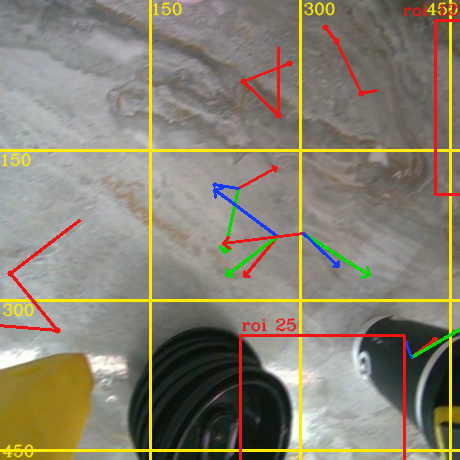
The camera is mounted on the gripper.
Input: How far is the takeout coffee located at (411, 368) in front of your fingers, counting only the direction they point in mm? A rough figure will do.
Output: about 129 millimeters
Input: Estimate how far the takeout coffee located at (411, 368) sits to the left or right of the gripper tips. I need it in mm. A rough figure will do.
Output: right 96 millimeters
